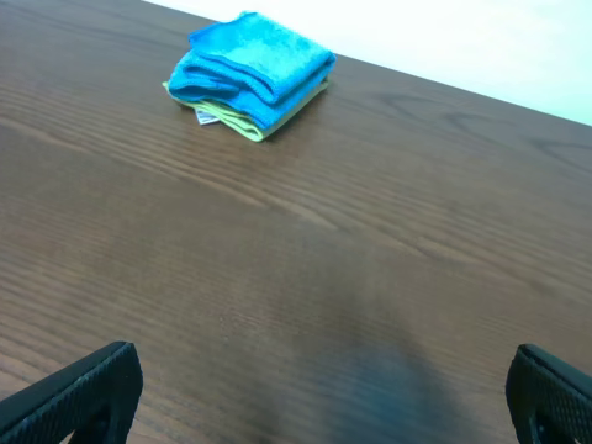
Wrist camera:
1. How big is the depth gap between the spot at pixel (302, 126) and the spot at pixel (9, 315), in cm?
The distance from the camera to the spot at pixel (302, 126) exceeds that to the spot at pixel (9, 315) by 18.7 cm.
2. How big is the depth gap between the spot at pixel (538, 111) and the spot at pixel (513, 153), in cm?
The distance from the camera to the spot at pixel (538, 111) exceeds that to the spot at pixel (513, 153) by 9.4 cm.
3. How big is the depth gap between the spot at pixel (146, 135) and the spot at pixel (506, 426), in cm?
The distance from the camera to the spot at pixel (146, 135) exceeds that to the spot at pixel (506, 426) by 15.2 cm.
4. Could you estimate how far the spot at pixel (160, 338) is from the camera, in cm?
Along the camera's viewing axis, the spot at pixel (160, 338) is 23.9 cm out.
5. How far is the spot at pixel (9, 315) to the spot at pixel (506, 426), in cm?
Taking depth into account, the spot at pixel (9, 315) and the spot at pixel (506, 426) are 29.5 cm apart.
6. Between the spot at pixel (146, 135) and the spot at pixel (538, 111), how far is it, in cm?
Measured in 3D, the distance from the spot at pixel (538, 111) to the spot at pixel (146, 135) is 51.2 cm.
